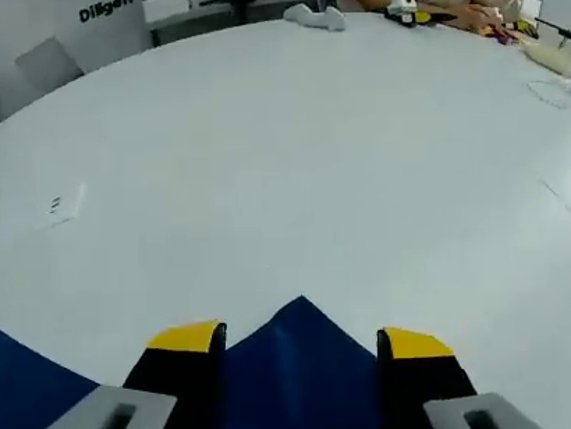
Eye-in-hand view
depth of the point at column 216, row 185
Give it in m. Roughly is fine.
I'd estimate 0.25 m.

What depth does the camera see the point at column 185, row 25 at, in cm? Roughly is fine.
I'd estimate 166 cm.

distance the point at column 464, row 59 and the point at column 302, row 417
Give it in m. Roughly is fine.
approx 0.63 m

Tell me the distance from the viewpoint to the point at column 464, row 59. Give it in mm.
About 447 mm from the camera.

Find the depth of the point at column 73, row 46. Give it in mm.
The point at column 73, row 46 sits about 1577 mm away.

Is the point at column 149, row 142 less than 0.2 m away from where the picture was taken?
no

